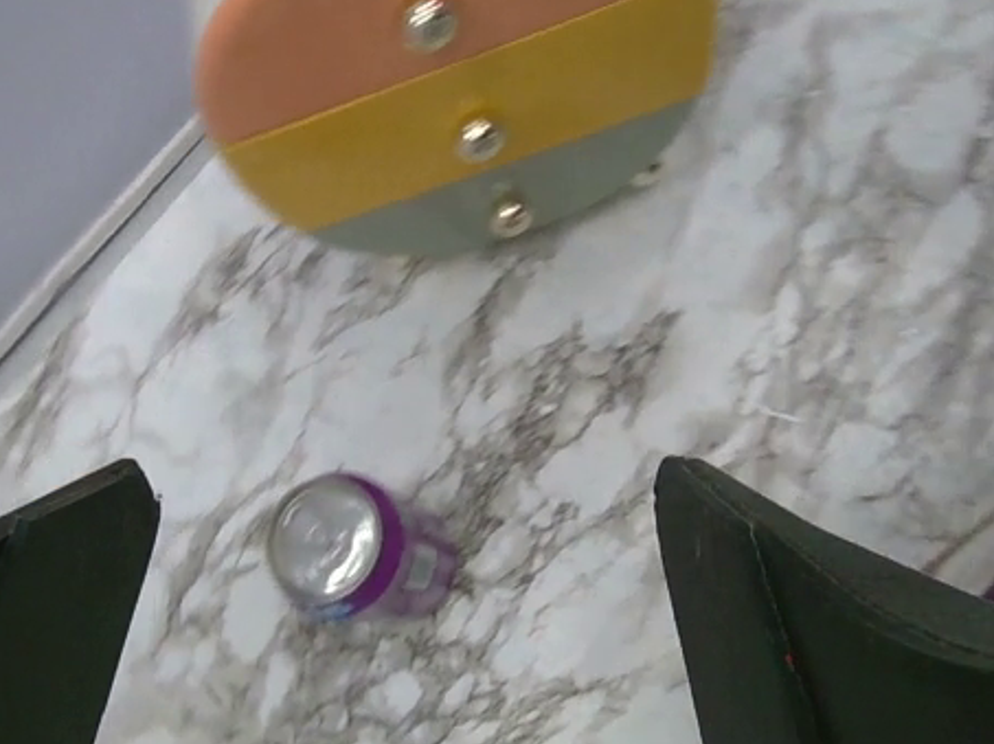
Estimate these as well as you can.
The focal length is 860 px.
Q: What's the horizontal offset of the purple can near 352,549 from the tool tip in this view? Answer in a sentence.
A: The left/right gap between the gripper fingers and the purple can near 352,549 measures 0.031 m left.
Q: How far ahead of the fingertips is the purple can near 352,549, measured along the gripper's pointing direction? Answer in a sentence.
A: Looking down the gripper's axis, the fingertips are behind the purple can near 352,549 by 0.096 m.
